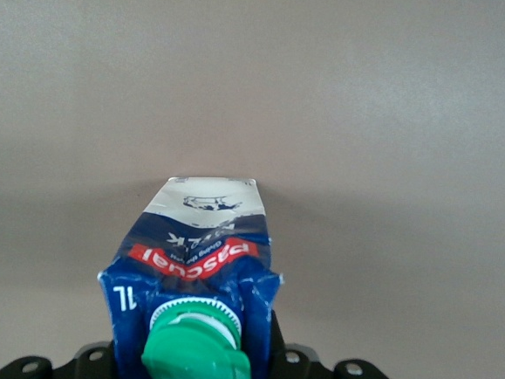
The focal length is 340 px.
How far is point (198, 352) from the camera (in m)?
0.111
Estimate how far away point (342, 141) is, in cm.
28.4
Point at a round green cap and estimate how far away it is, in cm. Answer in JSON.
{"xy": [194, 358], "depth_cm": 11.2}
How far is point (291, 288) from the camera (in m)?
0.317
